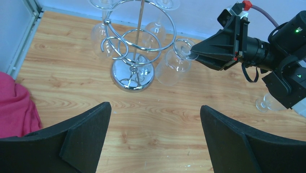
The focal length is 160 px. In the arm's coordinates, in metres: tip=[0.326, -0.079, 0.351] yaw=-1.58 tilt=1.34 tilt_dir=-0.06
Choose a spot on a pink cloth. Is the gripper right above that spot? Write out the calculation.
Pink cloth: at (14, 108)
Going straight down, the gripper lands at: (128, 145)
Error right in the picture ≈ -0.286 m
Error up in the picture ≈ 0.066 m
Picture right, in the arm's axes = (cos(yaw), sin(yaw)) = (cos(-1.58), sin(-1.58)) = (-0.009, -1.000)
Picture up, in the arm's axes = (-sin(yaw), cos(yaw)) = (1.000, -0.009)
Move = error right × picture right + error up × picture up = -0.286 × (-0.009, -1.000) + 0.066 × (1.000, -0.009) = (0.069, 0.285) m
Goal = tip + move = (0.326, -0.079) + (0.069, 0.285) = (0.395, 0.206) m
Distance to move = √(0.069² + 0.285²) = 0.293 m
Lined up (within 0.02 m)? 0.293 ≥ 0.02, so no
